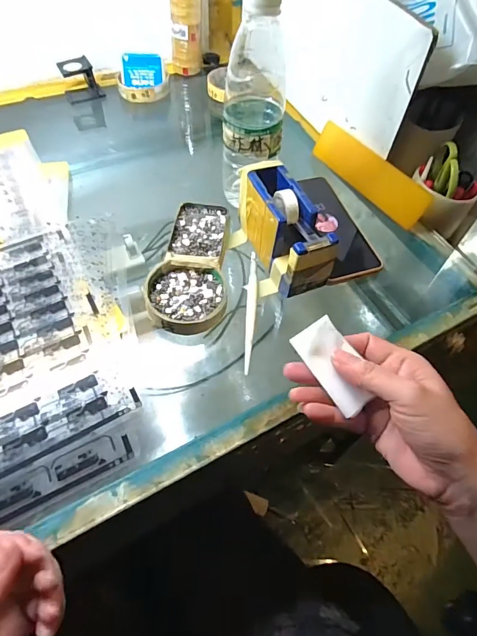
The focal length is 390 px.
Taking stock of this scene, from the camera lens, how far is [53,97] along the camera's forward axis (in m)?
0.619

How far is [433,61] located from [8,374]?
0.542 metres

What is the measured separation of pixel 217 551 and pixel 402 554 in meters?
0.685

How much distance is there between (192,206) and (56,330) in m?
0.209

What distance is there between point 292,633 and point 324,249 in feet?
1.283

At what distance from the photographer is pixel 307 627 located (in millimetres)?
431

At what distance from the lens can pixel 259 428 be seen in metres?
0.353

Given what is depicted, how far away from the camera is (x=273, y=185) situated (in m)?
0.426

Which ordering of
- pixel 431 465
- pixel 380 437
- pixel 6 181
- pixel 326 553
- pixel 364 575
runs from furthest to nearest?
pixel 326 553 → pixel 364 575 → pixel 6 181 → pixel 380 437 → pixel 431 465

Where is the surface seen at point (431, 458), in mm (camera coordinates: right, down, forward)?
(125, 90, 258)

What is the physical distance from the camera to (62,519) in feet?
1.017

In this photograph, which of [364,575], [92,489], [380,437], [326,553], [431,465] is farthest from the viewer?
[326,553]

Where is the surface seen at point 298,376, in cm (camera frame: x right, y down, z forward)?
(4.4, 4.2, 29.0)

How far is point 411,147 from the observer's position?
0.512 meters

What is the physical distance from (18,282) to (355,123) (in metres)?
0.462

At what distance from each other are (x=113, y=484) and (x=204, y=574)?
27.6 centimetres

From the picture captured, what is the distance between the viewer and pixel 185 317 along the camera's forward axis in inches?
15.34

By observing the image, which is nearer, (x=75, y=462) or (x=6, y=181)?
(x=75, y=462)

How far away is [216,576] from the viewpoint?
51.2cm

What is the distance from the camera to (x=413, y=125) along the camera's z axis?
51.1 centimetres

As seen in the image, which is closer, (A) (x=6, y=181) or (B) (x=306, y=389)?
(B) (x=306, y=389)

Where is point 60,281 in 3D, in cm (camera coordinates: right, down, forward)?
(-18.3, -3.8, 41.1)

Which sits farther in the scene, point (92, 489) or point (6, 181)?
point (6, 181)
